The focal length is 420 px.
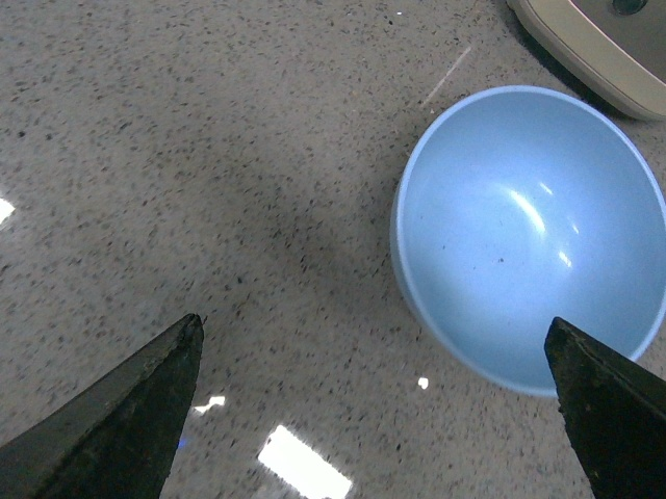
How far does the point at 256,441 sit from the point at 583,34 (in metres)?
0.268

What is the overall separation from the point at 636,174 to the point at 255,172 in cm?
18.3

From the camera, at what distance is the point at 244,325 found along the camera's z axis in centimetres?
19.5

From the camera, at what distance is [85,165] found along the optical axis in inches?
7.52

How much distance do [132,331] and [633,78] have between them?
28.9 centimetres

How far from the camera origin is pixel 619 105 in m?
0.248

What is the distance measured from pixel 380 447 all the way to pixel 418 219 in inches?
4.50

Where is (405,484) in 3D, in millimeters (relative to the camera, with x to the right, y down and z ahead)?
(35, 111, 200)

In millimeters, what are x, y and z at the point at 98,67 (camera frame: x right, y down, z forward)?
(-114, -91, 199)

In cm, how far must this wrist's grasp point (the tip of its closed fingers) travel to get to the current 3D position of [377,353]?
11.1

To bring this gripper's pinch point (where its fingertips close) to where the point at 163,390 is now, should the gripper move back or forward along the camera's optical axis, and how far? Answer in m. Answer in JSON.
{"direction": "back", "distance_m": 0.021}

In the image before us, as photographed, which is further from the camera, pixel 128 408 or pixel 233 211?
pixel 233 211

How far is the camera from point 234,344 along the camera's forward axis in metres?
0.193

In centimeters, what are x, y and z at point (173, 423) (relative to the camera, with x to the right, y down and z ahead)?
(-3.3, 3.5, 8.6)

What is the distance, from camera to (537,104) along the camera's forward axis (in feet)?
0.620

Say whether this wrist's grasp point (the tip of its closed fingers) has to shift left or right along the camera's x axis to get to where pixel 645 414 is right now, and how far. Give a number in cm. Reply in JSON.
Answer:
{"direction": "right", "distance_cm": 4.4}

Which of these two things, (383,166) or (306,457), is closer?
(306,457)

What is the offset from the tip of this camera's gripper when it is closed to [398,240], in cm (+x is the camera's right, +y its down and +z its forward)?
(1.4, -2.4, 5.3)

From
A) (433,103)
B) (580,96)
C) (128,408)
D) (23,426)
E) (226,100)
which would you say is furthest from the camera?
(580,96)

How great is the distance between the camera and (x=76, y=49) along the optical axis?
0.652 feet

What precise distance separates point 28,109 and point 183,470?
17.8 centimetres

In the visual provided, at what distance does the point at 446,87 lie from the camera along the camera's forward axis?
24.0 centimetres

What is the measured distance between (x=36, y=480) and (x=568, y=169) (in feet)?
0.787

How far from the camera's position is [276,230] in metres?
0.205

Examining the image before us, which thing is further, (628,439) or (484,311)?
(484,311)

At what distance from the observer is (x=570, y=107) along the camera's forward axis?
188 mm

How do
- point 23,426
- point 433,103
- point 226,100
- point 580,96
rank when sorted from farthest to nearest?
point 580,96, point 433,103, point 226,100, point 23,426
